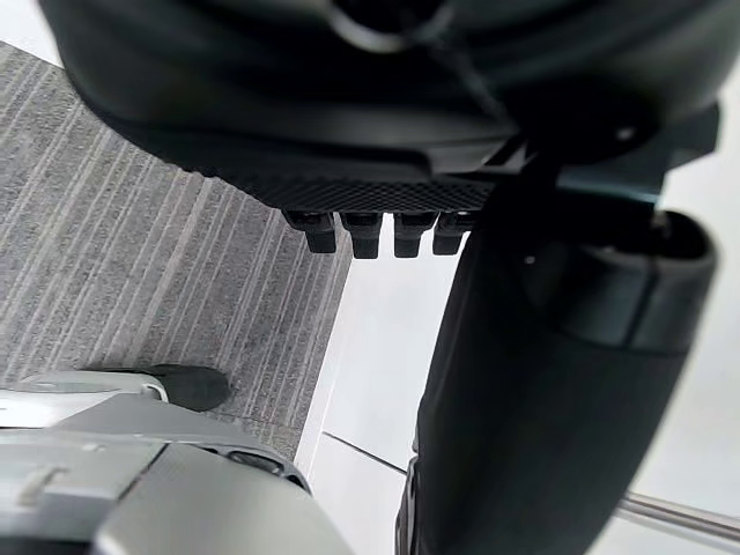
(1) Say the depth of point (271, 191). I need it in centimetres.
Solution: From where the picture was taken, point (271, 191) is about 7.7 cm away.
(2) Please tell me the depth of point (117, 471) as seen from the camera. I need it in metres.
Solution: Relative to the camera, point (117, 471) sits at a depth of 0.090 m.
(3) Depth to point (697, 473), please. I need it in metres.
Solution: Relative to the camera, point (697, 473) sits at a depth of 0.136 m.
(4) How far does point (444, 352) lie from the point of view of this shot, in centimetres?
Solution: The z-distance from the camera to point (444, 352) is 6.5 cm.
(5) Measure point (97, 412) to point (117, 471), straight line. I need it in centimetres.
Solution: A string stretched from point (97, 412) to point (117, 471) would measure 5.9 cm.
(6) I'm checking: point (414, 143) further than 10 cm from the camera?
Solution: No
